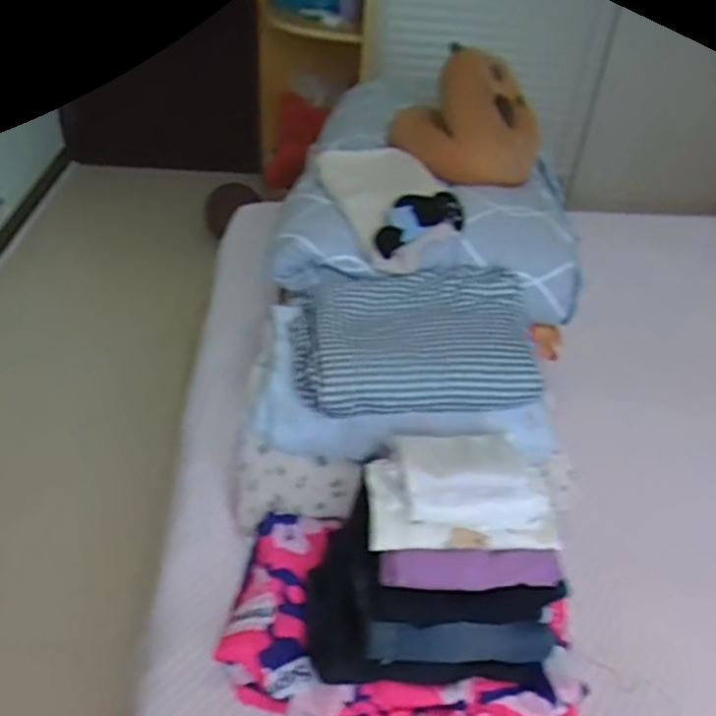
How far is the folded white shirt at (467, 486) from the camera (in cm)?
96.6
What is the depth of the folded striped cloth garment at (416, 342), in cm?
116.0
